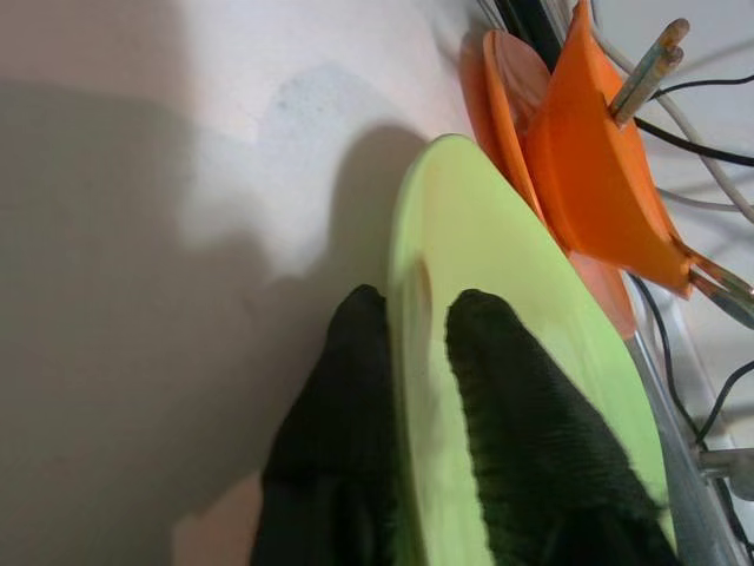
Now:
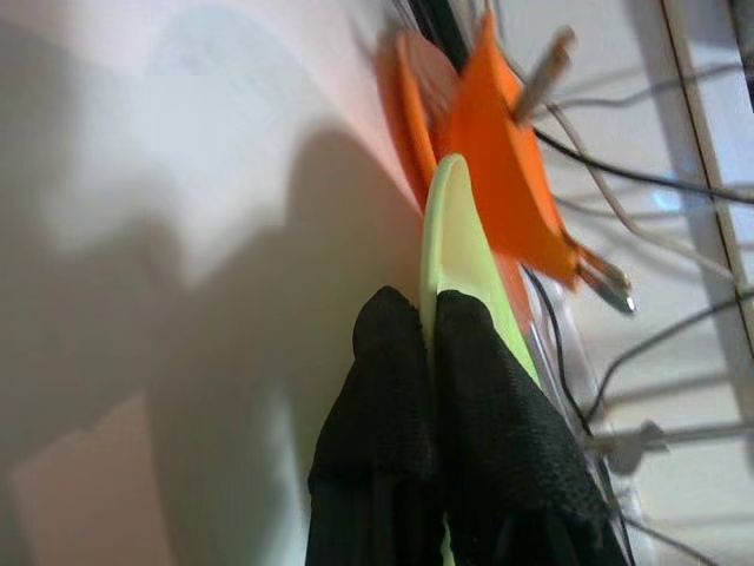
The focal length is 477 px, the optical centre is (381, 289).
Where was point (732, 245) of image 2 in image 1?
out of view
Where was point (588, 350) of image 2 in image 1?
[703, 359]
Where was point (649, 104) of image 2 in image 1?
out of view
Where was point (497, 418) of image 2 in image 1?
on the gripper
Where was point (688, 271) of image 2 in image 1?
out of view
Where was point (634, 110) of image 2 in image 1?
out of view
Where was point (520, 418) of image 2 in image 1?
on the gripper
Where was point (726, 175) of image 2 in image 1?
out of view
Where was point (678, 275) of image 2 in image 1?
out of view
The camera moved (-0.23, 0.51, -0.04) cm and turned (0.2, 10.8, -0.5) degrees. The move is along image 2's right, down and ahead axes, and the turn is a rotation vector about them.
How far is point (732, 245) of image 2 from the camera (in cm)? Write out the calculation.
Same point in image 1: out of view, so can't triangulate
Depth ≈ 45.8 cm
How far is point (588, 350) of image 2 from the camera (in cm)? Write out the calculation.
Same point in image 1: (703, 359)
Lens distortion: small
Without the rotation = (703, 359) rotated by (-0.2, -10.8, 0.5) degrees = (585, 356)
Parallax in y = 356 - 350 = 6 px, too small to triangulate
Depth ≈ 56.8 cm
